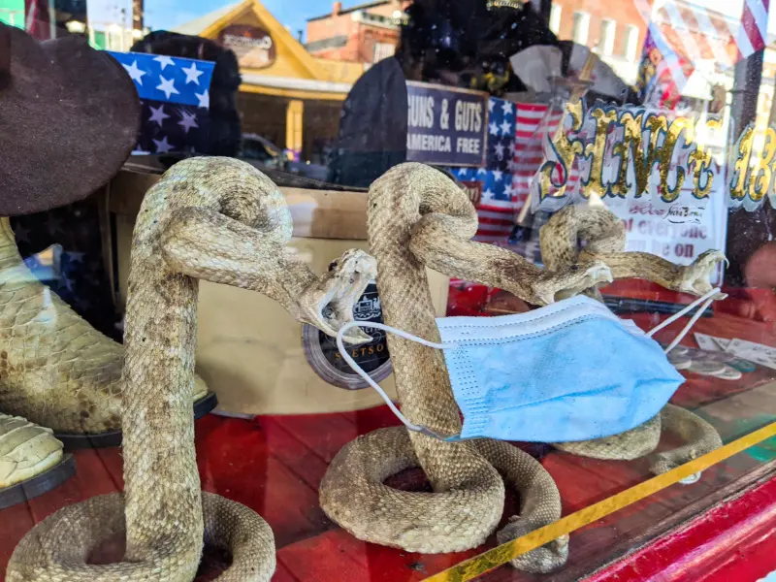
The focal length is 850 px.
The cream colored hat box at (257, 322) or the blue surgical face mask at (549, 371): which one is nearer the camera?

That would be the blue surgical face mask.

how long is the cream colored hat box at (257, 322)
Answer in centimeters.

Around 32.5 centimeters, longest side.

